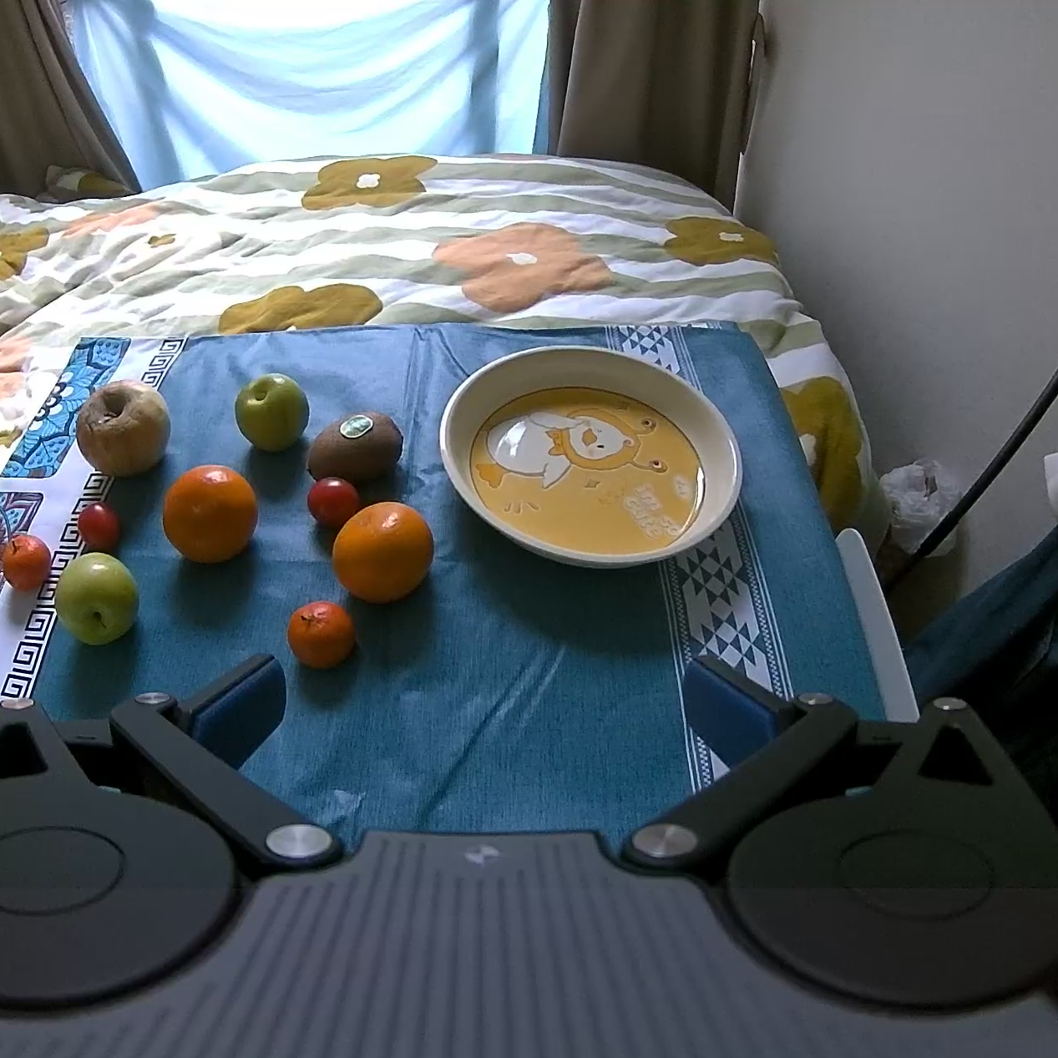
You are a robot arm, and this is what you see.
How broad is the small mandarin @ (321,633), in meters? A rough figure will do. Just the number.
0.04
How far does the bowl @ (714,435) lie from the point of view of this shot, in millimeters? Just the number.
420
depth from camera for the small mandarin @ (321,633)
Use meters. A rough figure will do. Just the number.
0.32
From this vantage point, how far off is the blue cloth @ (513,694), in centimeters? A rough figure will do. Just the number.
33
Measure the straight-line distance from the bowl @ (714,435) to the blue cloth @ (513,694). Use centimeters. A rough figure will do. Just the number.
23
